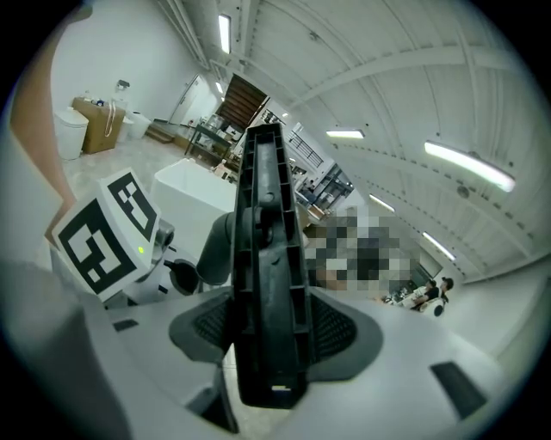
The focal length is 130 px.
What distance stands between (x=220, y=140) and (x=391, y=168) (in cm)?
440.4

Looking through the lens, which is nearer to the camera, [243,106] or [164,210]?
[164,210]

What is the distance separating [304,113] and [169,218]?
4220 mm

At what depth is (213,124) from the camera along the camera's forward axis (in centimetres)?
354.8

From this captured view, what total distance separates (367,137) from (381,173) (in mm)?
1365

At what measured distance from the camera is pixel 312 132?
155.98 inches

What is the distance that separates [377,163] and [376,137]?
3.404ft

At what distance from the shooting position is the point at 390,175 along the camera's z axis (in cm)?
273.8

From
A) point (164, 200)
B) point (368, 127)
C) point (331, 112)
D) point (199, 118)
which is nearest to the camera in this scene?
point (164, 200)

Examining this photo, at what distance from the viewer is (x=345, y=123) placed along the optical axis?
7.706ft

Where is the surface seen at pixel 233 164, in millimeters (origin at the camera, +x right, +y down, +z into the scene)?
(-1297, -1746, 3641)

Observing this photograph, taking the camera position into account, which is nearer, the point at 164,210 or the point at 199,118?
the point at 164,210

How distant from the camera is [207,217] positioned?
90.0cm

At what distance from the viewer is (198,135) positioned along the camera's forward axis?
291.3 cm

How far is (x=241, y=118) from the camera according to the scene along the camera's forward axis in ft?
12.835

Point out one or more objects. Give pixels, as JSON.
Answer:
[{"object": "nozzle", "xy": [269, 259]}]

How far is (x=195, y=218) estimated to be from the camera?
2.859 feet

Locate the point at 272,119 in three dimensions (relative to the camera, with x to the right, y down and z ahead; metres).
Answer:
(-0.151, -3.771, 4.012)
